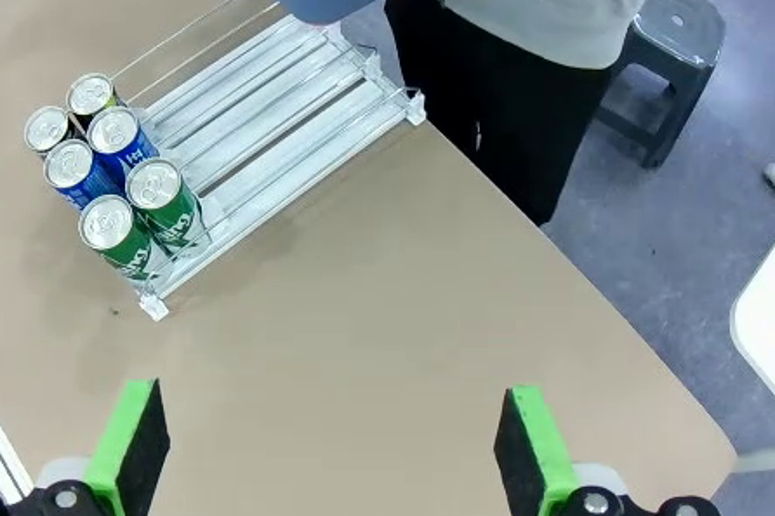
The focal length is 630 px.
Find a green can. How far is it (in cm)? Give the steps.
Position in the image: (110, 226)
Endpoints: (102, 256), (145, 226)
Apparent size = sqrt((145 - 102)**2 + (256 - 226)**2) = 52 px
Real size ~ 4.8 cm
Distance from the camera = focal length * real size / apparent size = 630 * 4.8 / 52 = 58.2 cm
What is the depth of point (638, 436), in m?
0.556
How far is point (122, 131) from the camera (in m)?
0.566
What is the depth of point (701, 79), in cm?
128.4
